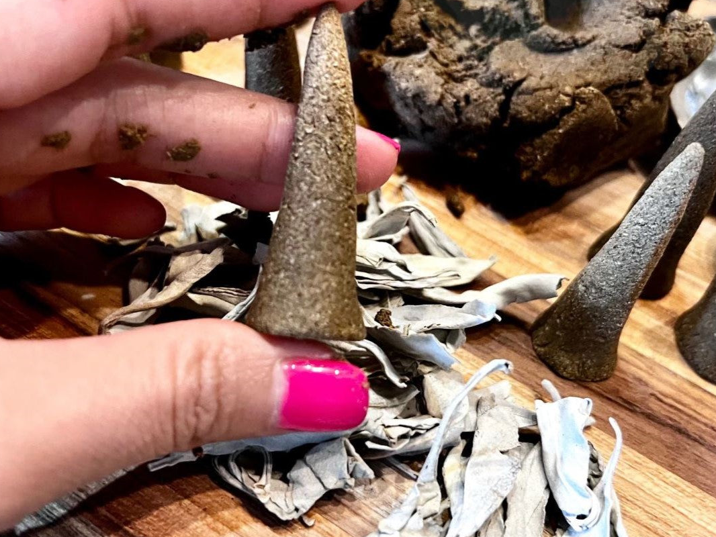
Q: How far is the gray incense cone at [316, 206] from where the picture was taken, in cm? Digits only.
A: 18.1
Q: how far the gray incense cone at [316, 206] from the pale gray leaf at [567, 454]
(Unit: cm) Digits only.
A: 6.7
